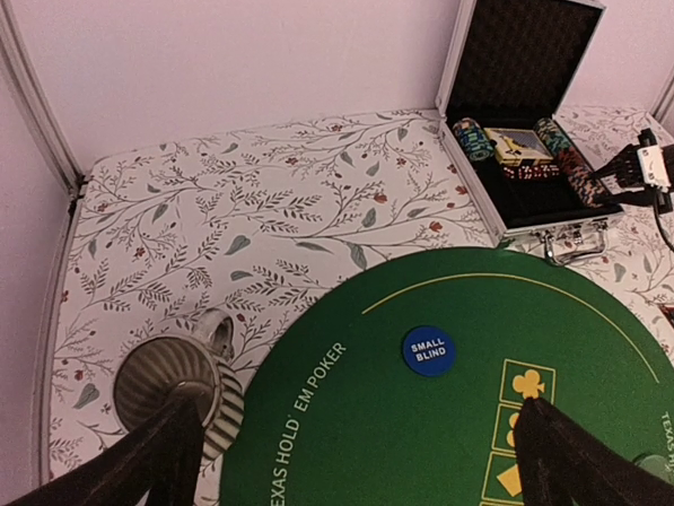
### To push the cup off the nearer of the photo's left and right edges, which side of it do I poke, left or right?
right

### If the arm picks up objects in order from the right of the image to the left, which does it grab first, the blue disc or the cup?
the blue disc

